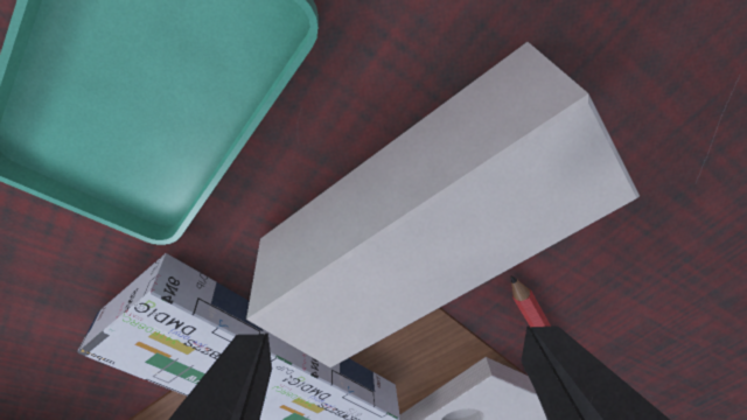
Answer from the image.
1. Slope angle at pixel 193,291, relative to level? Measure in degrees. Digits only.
90
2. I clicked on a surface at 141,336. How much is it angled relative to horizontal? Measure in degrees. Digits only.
0
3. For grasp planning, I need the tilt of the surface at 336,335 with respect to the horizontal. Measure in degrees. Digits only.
0
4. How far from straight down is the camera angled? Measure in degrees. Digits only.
38
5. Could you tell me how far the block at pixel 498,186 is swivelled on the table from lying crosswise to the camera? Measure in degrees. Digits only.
39
